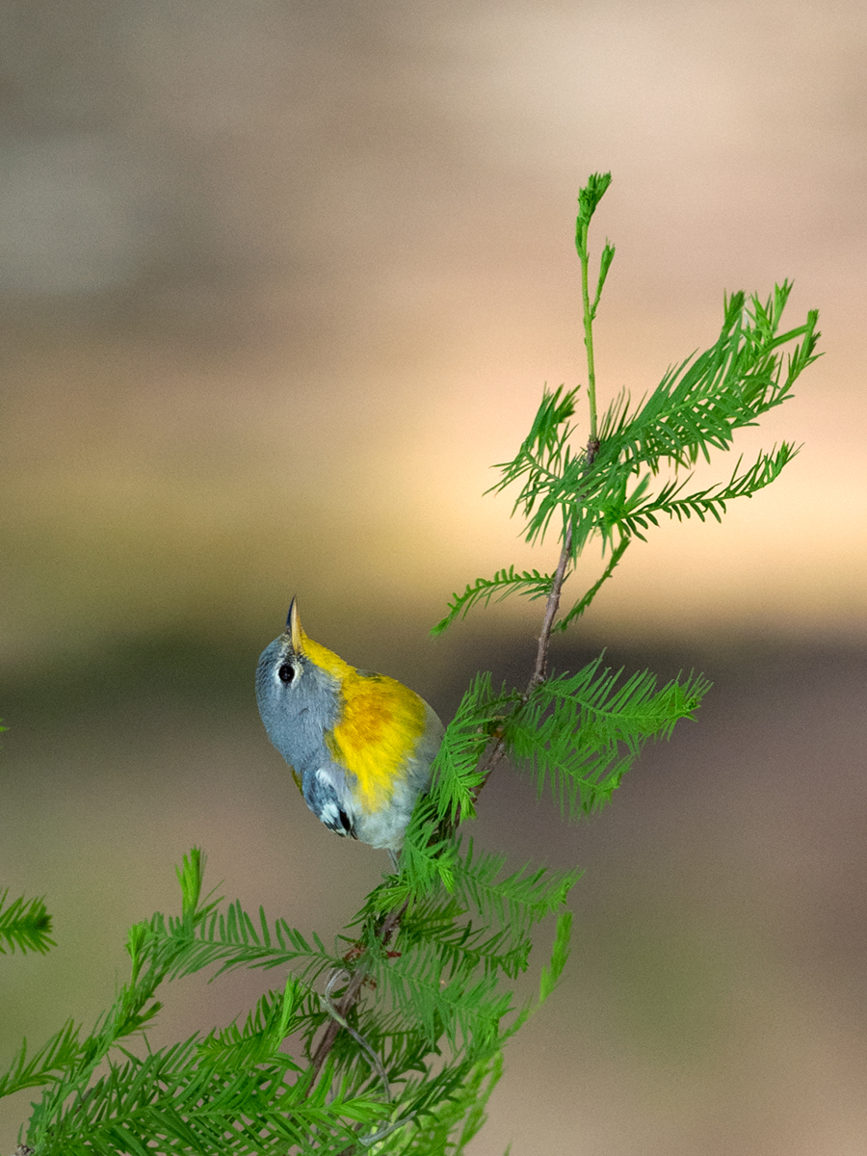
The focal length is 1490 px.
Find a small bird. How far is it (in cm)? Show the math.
Location: (346, 735)
Endpoints: (276, 638), (408, 821)
Apparent span = sqrt((408 - 276)^2 + (821 - 638)^2) = 226 px
Physical span: about 4.8 cm
Distance from the camera = focal length * physical span / apparent span = 1490 * 4.8 / 226 = 31.6 cm
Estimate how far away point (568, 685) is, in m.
0.273
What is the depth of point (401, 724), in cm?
31.1
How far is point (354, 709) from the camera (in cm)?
31.7
